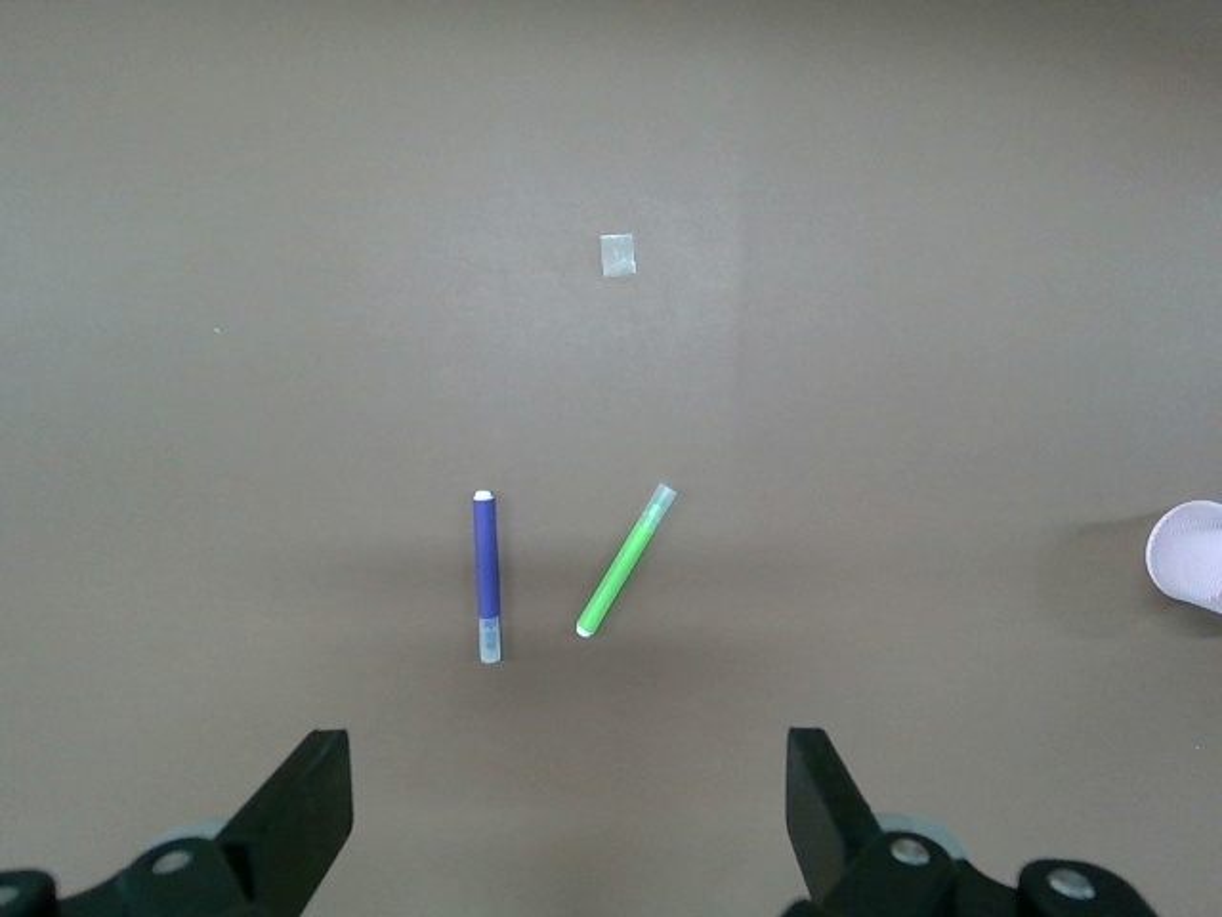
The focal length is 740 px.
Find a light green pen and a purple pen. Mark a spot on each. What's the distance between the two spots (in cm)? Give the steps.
Light green pen: pixel (638, 539), depth ~ 54.4 cm
Purple pen: pixel (485, 505), depth ~ 53.8 cm
Offset in the image plane ~ 11.4 cm
Depth offset = 54.4 - 53.8 = 0.6 cm
Distance = sqrt(offset in the image plane**2 + depth offset**2) = sqrt(11.4**2 + 0.6**2) = 11.4 cm
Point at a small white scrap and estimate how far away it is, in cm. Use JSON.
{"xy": [617, 247], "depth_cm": 52.5}
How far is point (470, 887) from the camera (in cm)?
58.8
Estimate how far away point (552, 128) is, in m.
0.513
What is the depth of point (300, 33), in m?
0.502
